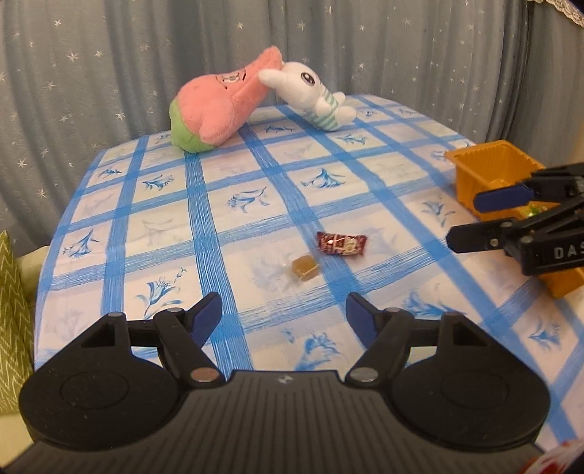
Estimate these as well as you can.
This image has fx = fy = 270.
farther from lens, the red wrapped candy seen at (x=342, y=243) or the orange tray seen at (x=485, y=164)	the orange tray
farther from lens, the point at (x=134, y=45) or the pink plush seen at (x=219, y=109)	the point at (x=134, y=45)
farther from lens, the small brown wrapped sweet seen at (x=305, y=268) or the white bunny plush seen at (x=314, y=95)	the white bunny plush
